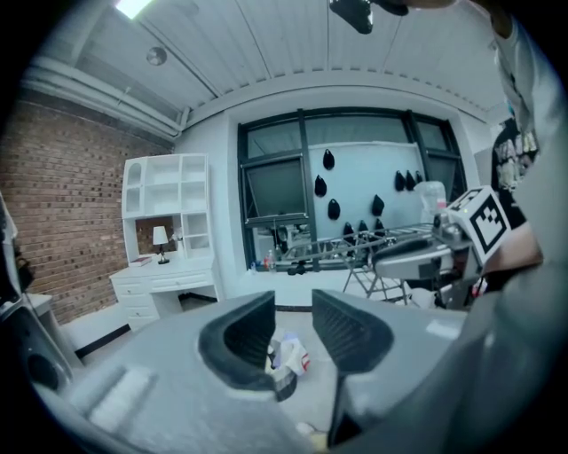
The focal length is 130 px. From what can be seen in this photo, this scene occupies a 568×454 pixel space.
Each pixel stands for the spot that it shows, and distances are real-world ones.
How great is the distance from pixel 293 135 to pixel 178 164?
152.3 centimetres

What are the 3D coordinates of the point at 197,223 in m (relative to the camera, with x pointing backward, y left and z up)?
(-1.389, 1.085, 0.013)

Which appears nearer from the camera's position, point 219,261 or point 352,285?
point 352,285

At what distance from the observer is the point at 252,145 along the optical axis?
72.09 inches

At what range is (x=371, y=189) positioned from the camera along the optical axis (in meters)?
1.49

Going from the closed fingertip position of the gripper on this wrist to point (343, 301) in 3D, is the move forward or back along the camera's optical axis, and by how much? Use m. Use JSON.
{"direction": "back", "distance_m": 0.045}

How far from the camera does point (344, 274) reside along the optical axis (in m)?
1.42

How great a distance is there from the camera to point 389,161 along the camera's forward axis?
1420 mm

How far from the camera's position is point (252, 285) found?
143.6cm

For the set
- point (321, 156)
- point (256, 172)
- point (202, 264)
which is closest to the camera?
point (202, 264)

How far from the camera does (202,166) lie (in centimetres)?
137.5

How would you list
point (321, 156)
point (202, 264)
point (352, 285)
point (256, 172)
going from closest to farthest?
point (202, 264), point (352, 285), point (321, 156), point (256, 172)

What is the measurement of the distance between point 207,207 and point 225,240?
43.6cm

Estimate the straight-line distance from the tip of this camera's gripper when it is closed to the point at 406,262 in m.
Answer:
0.15

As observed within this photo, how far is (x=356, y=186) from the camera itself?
1.52 metres

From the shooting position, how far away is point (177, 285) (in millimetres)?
827

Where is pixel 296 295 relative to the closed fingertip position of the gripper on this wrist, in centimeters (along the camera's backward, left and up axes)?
(-124.5, -6.7, -72.9)

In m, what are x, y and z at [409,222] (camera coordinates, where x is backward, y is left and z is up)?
(-1.417, -1.570, 0.026)

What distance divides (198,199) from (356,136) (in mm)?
2172

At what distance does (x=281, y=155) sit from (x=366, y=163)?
3.517 ft

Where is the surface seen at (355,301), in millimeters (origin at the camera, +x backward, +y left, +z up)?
(-61, -35, -42)

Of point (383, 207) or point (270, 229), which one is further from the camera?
point (270, 229)

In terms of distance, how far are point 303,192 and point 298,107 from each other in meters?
1.19

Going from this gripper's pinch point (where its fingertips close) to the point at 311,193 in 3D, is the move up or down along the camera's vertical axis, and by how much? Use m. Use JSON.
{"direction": "up", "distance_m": 0.408}

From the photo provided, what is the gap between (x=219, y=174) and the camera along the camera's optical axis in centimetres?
144.8

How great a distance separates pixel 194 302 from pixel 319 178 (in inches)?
94.03
